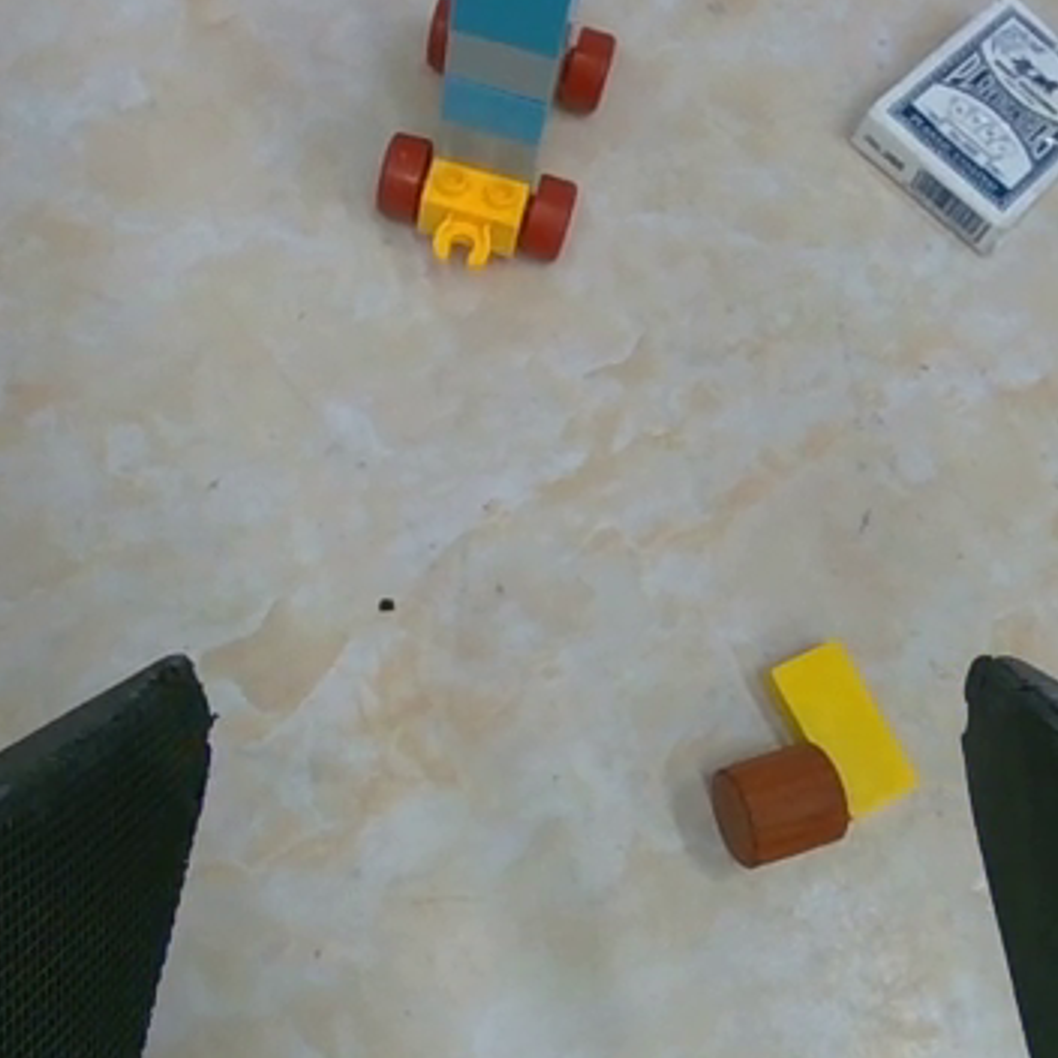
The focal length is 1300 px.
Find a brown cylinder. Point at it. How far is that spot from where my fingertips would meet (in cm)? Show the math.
Where the fingertips would meet: at (586, 692), depth ≈ 14.9 cm
Brown cylinder: at (782, 801), depth ≈ 35.9 cm
Forward = object depth − fingertip depth = 35.9 − 14.9 = 21.0 cm
Right of the fingertips ≈ 5.4 cm
Down from the fingertips ≈ 5.7 cm
Straight-line distance = √(forward² + right² + down²) = √(21.0² + 5.4² + 5.7²) = 22.4 cm
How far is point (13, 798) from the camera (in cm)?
9.9
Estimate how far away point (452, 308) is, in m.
0.42
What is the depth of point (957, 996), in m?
0.38
